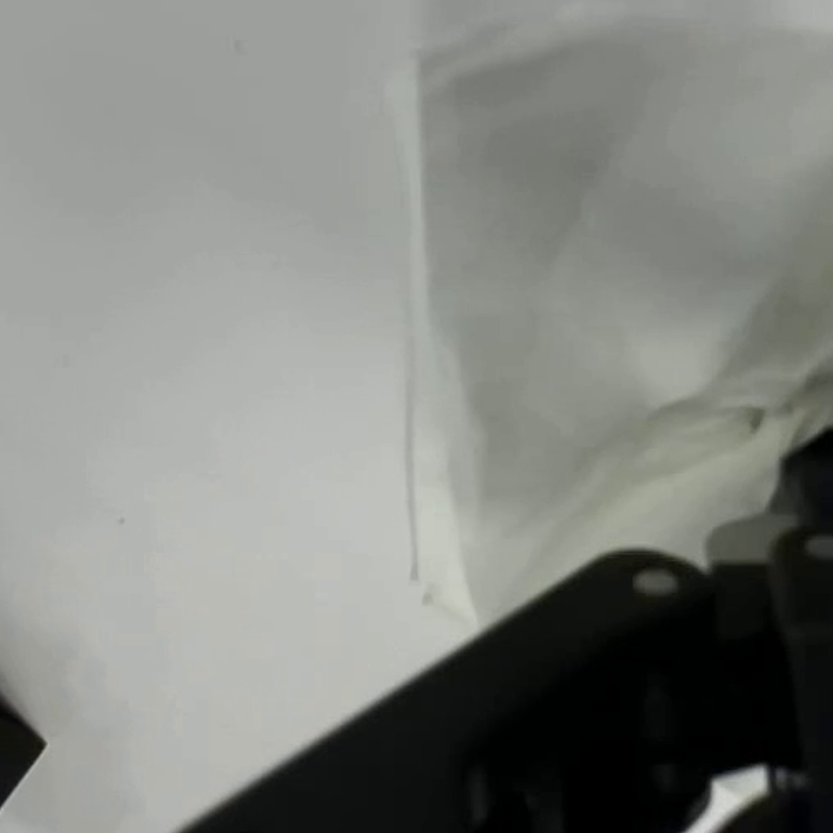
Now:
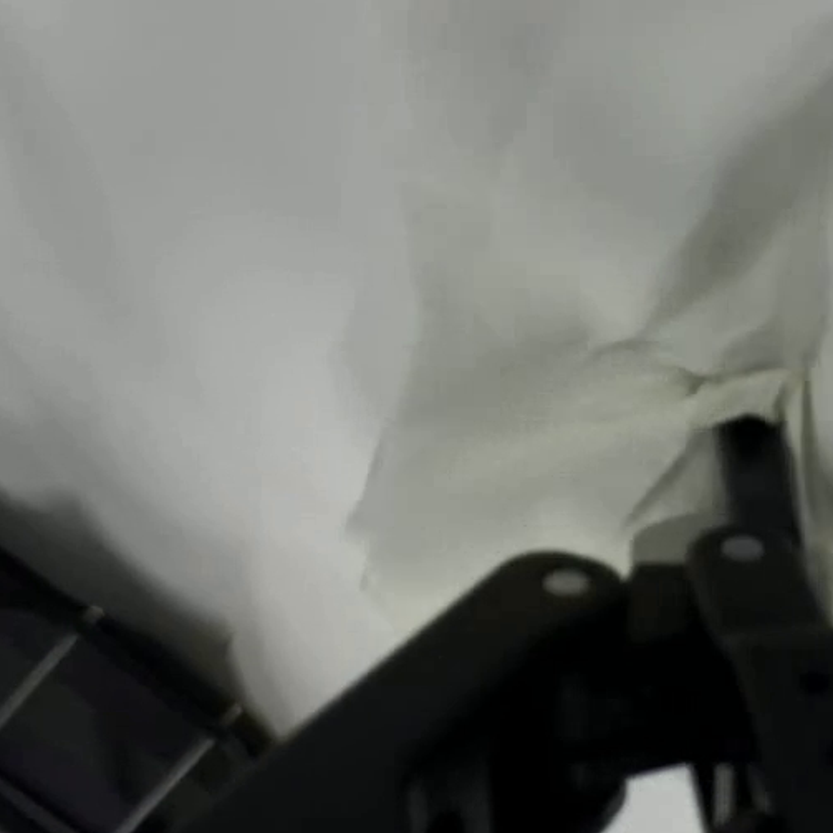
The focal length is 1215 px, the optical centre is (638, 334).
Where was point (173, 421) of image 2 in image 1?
out of view
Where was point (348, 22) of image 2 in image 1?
out of view
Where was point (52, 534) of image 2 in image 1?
out of view
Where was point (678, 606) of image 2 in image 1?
on the gripper
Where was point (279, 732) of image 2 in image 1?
out of view
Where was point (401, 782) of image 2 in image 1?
on the gripper
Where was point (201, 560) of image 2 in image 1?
out of view
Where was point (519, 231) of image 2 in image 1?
[82, 133]
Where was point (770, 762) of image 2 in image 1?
on the gripper
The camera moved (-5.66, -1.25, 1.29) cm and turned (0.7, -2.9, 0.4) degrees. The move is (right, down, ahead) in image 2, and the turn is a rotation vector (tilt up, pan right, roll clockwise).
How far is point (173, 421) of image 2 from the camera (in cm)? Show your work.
In image 1: out of view, so can't triangulate
Depth by eye ≈ 21.8 cm
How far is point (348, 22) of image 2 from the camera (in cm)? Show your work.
In image 1: out of view, so can't triangulate
Depth by eye ≈ 16.8 cm
